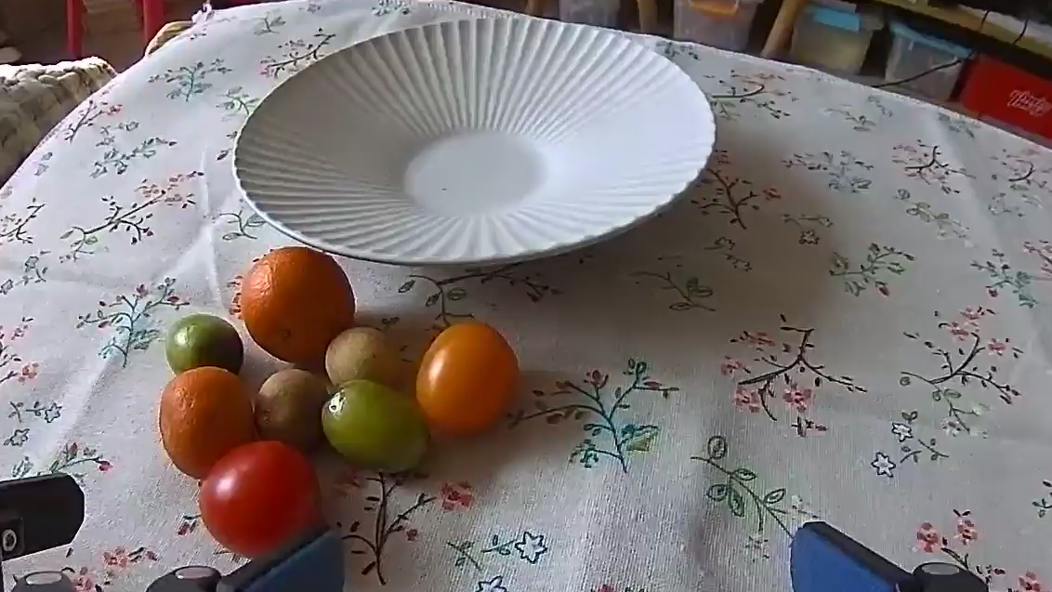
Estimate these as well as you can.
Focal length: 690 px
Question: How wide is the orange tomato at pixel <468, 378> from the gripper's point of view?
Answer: 3.6 cm

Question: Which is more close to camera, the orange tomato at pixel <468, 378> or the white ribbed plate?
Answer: The orange tomato

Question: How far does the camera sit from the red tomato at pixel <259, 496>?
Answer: 17.7 cm

